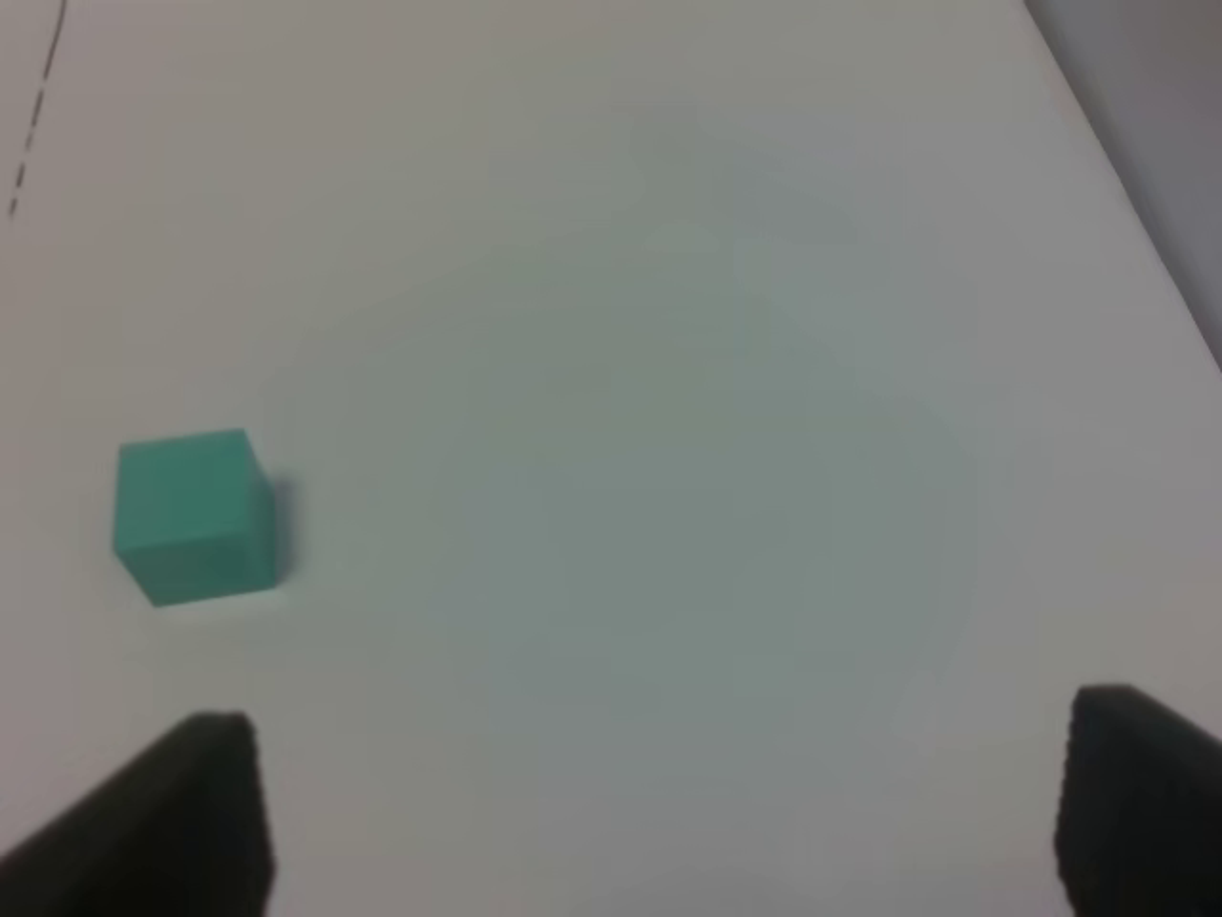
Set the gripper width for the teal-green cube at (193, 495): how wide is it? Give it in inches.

About 2.1 inches, judging by the image.

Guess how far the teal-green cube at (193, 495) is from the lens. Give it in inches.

About 15.0 inches from the camera.

